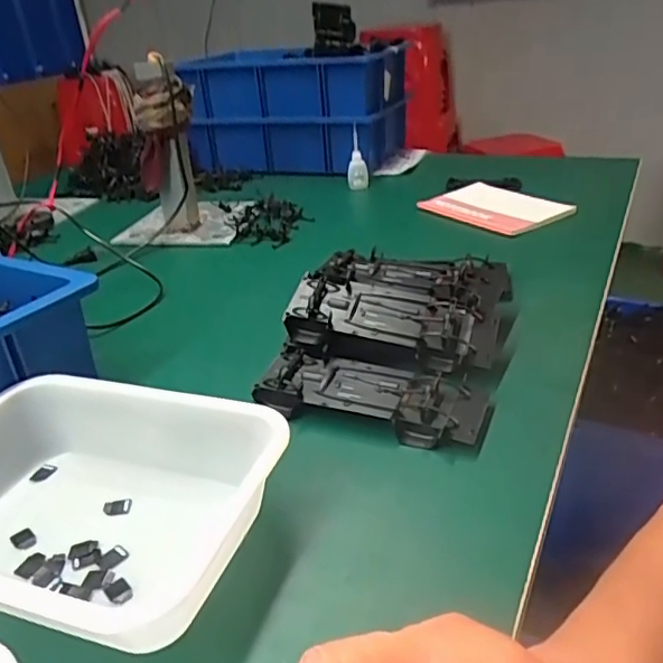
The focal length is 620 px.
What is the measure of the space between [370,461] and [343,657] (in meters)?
0.306

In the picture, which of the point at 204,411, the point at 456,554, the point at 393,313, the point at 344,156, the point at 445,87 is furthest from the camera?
the point at 445,87

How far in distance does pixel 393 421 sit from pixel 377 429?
0.046 feet

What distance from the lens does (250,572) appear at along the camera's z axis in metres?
0.390

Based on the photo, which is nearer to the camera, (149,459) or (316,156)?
(149,459)

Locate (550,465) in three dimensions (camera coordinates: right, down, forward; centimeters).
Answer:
(16.4, 10.0, 46.7)

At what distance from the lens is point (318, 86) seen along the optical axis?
1165 millimetres

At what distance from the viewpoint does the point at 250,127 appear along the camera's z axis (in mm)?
1235

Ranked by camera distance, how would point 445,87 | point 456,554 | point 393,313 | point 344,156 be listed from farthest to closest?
point 445,87 → point 344,156 → point 393,313 → point 456,554

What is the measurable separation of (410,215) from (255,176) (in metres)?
0.330

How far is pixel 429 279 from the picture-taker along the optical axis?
2.138ft

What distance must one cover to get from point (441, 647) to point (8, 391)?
430 millimetres

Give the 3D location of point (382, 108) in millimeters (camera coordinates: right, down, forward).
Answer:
(102, -445, 1241)

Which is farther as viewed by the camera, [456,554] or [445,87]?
[445,87]

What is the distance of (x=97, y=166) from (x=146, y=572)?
3.514ft

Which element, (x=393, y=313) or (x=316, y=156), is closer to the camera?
(x=393, y=313)

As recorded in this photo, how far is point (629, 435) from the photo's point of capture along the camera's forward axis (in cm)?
112.5

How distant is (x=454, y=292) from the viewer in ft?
2.036

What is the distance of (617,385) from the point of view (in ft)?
4.093

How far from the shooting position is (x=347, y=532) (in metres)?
0.422

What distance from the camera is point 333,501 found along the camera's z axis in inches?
17.42

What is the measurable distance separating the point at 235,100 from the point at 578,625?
117.2 centimetres

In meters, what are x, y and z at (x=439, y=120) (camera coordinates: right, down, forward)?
(0.470, -0.918, 2.707)
